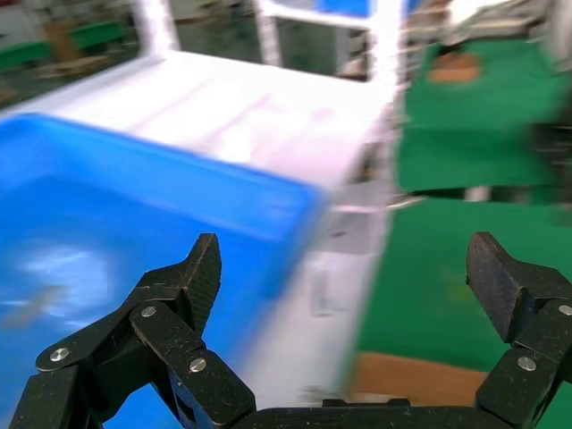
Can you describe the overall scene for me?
An open black gripper is in the foreground, with a blurry bright blue bin or tray on the left beside a white surface and frame. On the right are green surfaces with some brown, wood-like parts. The background is out of focus and looks like an indoor workspace.
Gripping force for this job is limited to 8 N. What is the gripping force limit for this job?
8 N
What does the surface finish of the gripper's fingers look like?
The fingers are dark black with small light specks and scuffs, and silvery screws are set into them.
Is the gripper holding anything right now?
No, the gripper's jaws are open with nothing between them.
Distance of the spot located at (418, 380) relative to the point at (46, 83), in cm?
340cm
